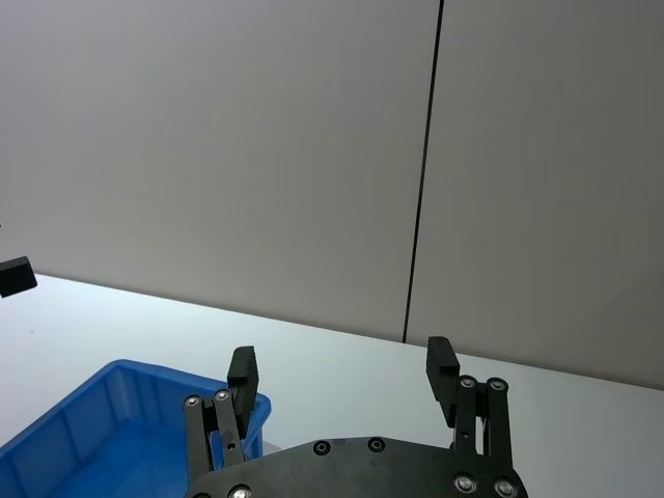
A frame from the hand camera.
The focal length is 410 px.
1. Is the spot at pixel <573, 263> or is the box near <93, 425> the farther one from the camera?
the spot at pixel <573, 263>
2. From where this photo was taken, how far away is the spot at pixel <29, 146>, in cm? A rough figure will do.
65 cm
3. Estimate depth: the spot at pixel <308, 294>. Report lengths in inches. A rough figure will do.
24 in
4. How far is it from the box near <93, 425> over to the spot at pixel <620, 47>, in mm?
620 mm
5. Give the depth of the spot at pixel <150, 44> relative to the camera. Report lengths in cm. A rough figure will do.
53 cm
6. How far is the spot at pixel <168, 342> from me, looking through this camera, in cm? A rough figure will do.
56 cm
